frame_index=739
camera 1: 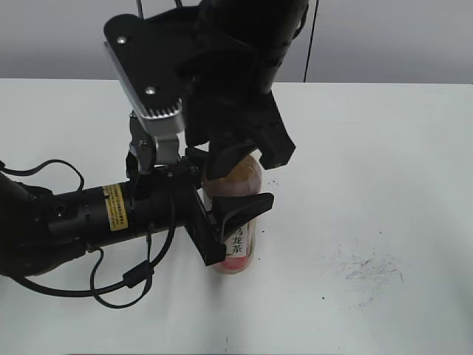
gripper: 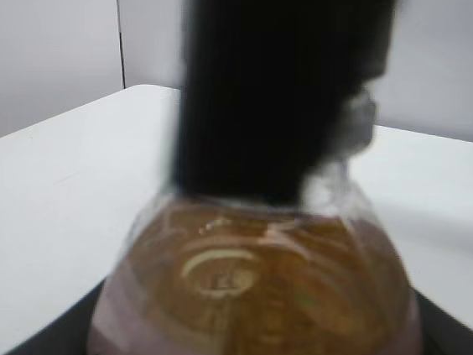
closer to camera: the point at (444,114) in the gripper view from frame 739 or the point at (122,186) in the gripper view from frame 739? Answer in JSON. {"answer": "point at (122,186) in the gripper view from frame 739"}
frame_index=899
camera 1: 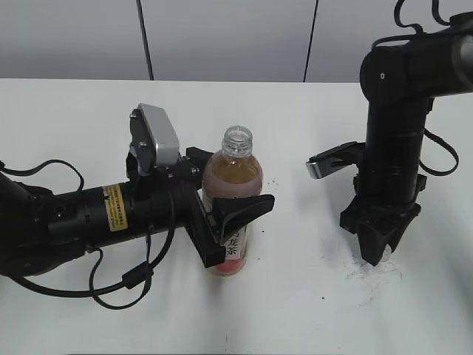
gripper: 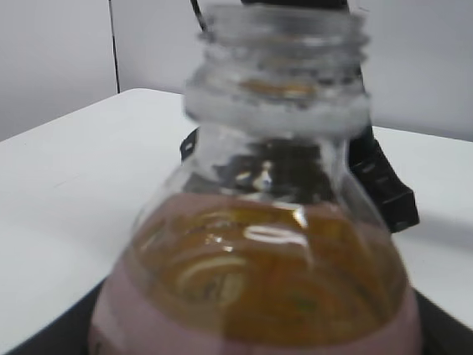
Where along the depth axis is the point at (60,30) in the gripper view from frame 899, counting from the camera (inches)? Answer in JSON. {"answer_in": 26.2}
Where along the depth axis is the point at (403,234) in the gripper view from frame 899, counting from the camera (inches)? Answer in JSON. {"answer_in": 14.9}
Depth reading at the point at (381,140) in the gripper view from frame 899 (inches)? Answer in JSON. {"answer_in": 22.4}
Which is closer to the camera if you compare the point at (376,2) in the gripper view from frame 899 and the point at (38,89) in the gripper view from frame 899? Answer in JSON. {"answer": "point at (376,2) in the gripper view from frame 899"}
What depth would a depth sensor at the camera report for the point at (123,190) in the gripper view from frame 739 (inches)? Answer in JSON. {"answer_in": 16.8}
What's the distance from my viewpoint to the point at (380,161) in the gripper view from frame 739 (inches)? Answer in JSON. {"answer_in": 20.0}
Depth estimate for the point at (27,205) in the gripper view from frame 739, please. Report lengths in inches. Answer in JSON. {"answer_in": 15.5}
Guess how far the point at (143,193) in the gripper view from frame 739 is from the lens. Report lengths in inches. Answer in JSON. {"answer_in": 16.6}
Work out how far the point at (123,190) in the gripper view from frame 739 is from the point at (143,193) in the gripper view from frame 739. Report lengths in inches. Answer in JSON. {"answer_in": 0.9}
